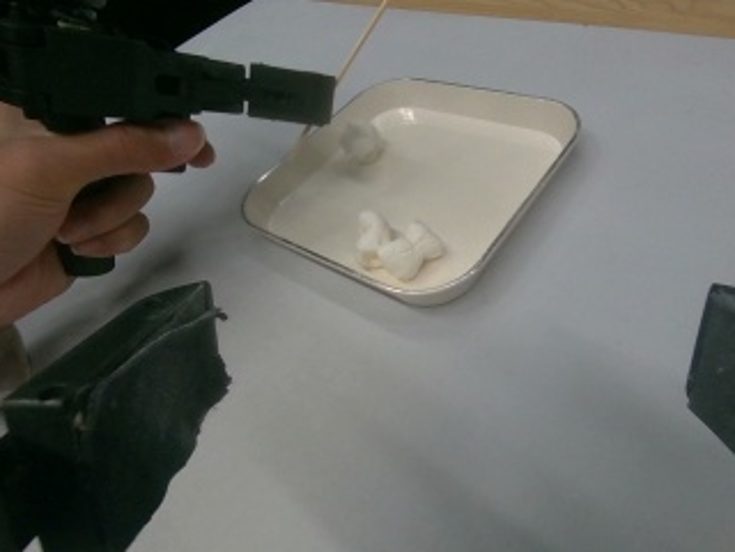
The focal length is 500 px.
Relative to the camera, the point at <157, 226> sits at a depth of 32.8 centimetres.
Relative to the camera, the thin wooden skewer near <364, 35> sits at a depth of 44.0 centimetres.
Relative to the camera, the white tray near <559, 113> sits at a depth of 26.4 centimetres.
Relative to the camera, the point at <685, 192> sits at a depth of 22.3 centimetres.
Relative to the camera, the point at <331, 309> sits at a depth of 23.9 centimetres.
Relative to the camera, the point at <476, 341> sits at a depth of 20.4 centimetres.
